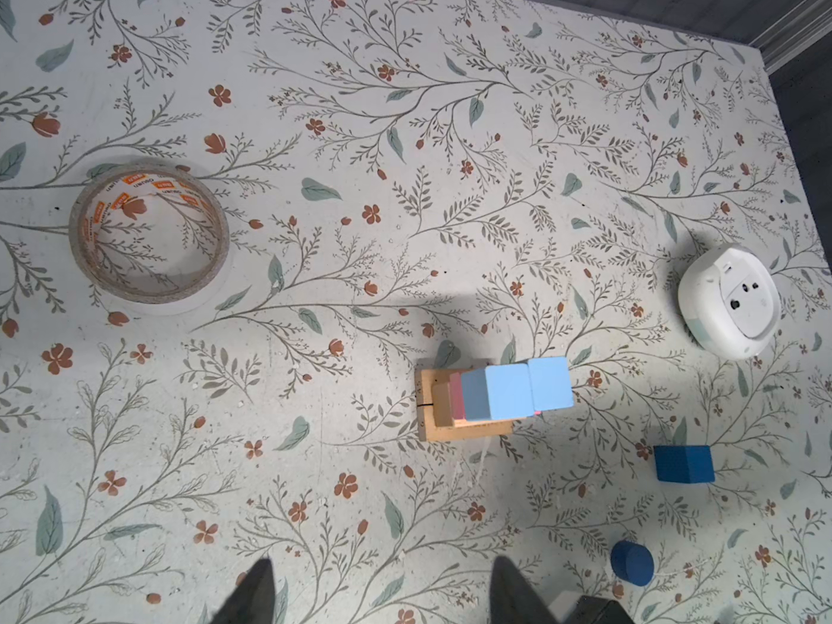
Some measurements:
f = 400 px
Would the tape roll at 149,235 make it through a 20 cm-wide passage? yes
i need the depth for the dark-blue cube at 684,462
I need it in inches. 13.6 in
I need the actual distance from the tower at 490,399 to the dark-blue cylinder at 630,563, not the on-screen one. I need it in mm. 217 mm
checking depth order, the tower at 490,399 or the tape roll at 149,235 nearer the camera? the tower
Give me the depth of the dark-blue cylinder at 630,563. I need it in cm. 32.6 cm
